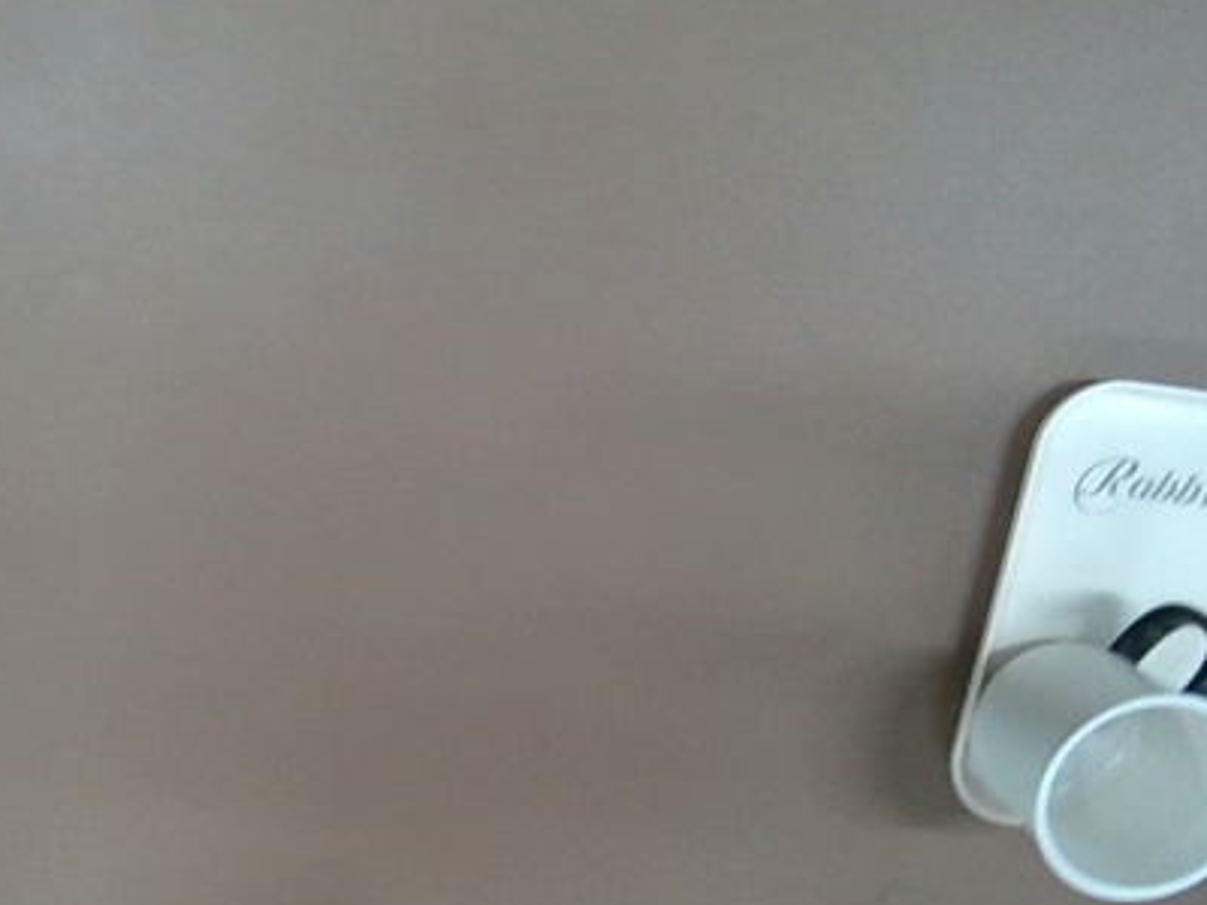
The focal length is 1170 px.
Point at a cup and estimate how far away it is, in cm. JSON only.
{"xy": [1136, 776], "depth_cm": 57.5}
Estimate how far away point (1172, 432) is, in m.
0.538
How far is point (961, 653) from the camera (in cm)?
57.2
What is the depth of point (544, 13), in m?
0.496
